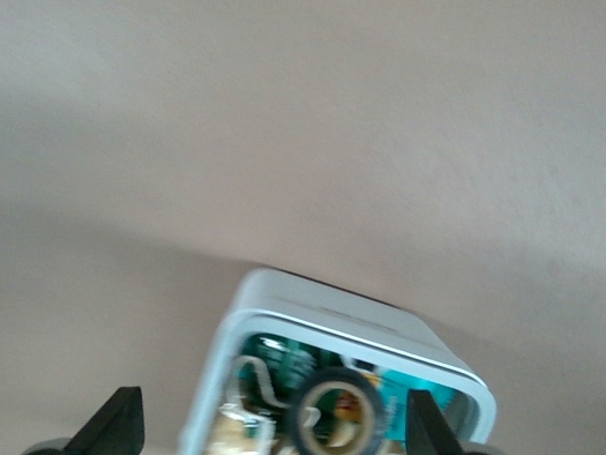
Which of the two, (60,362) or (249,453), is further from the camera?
(60,362)

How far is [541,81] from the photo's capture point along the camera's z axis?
1.047 ft

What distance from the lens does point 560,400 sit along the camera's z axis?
35.6 cm

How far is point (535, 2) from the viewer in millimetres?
311

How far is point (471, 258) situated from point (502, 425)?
0.146 m

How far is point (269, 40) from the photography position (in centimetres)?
30.9

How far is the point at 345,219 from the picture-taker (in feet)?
1.080

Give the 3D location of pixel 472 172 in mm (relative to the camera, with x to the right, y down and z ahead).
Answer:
(123, -40, 327)

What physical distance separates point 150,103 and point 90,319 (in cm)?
16.6

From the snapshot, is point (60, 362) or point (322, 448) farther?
point (60, 362)

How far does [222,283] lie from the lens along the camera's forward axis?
0.333 meters

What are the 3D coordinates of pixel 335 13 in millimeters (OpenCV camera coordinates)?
(22, -144, 308)

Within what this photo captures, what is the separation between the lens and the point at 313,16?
308 mm

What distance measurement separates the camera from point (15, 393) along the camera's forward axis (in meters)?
0.341

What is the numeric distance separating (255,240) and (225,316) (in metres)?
0.063

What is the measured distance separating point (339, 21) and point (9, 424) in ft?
1.294

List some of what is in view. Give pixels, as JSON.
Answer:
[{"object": "dark tape ring", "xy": [336, 420]}]

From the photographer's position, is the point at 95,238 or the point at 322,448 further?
the point at 95,238
